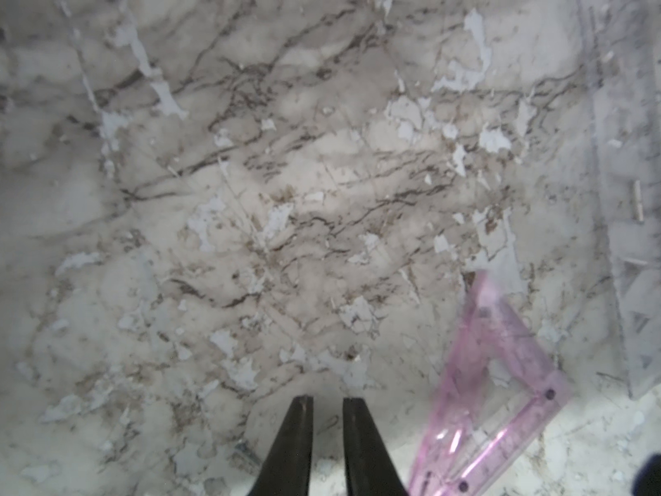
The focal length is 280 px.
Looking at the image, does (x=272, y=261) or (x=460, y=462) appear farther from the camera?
(x=460, y=462)

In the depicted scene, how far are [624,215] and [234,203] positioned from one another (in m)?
0.15

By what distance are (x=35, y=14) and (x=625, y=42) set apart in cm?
19.1

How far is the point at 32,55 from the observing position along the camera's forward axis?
0.07 m

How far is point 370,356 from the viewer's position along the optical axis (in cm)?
9.9

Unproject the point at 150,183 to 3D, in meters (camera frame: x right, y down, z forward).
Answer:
(-0.053, -0.018, 0.081)

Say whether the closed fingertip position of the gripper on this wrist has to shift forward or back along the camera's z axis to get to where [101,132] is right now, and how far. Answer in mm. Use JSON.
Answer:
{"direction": "back", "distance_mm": 17}

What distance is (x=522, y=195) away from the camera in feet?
0.34

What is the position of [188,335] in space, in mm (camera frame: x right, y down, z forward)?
(-45, 26, 86)

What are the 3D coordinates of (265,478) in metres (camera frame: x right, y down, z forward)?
(-0.014, 0.047, 0.060)

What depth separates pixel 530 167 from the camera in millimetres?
105

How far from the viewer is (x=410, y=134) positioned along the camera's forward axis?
0.10 metres

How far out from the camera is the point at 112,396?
8.3 cm

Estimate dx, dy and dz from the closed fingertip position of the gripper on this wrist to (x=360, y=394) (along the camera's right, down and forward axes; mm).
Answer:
(12, -3, 5)

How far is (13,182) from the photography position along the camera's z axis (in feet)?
0.24

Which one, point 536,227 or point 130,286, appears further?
point 536,227

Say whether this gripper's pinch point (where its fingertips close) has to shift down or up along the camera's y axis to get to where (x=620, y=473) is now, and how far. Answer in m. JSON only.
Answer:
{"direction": "down", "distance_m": 0.045}

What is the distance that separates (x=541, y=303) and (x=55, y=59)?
17.5 cm

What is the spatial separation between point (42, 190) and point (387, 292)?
0.11 m

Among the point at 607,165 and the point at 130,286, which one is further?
the point at 607,165

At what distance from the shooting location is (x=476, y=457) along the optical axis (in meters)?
0.11

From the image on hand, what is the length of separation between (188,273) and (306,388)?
5.3 cm

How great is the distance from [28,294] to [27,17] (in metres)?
0.07

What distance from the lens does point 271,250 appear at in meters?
0.09

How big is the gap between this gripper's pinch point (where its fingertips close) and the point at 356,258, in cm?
5.0
